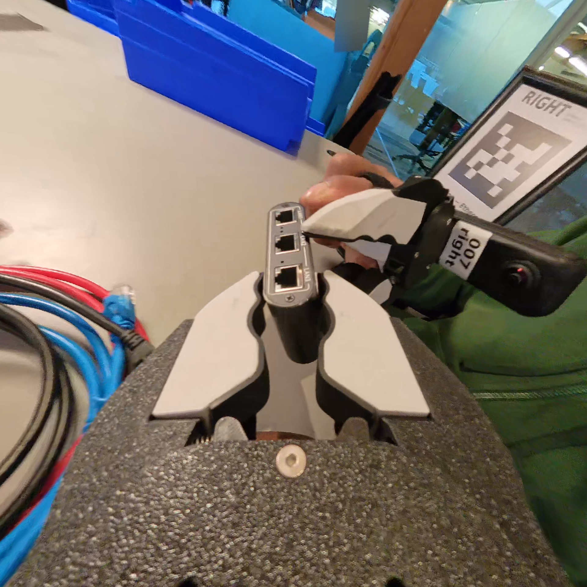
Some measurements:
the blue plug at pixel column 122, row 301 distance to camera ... 15 centimetres
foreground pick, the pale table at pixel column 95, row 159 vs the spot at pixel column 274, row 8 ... The pale table at pixel column 95, row 159
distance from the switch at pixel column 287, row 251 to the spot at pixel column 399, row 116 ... 579 centimetres
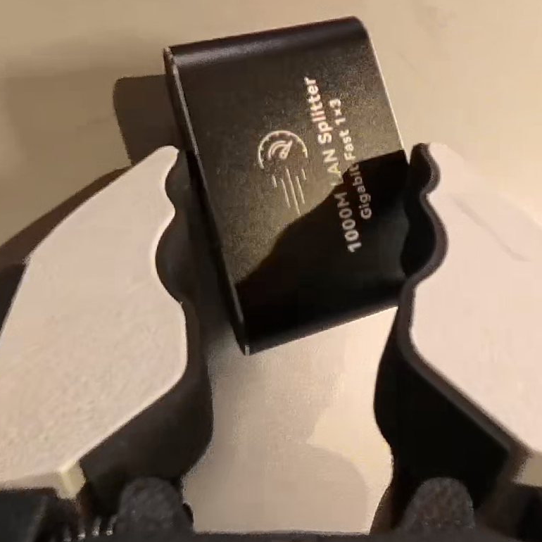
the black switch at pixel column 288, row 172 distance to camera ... 13 centimetres
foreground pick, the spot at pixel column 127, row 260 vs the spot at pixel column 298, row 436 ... The spot at pixel column 127, row 260
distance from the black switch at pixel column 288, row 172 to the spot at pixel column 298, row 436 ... 7 centimetres
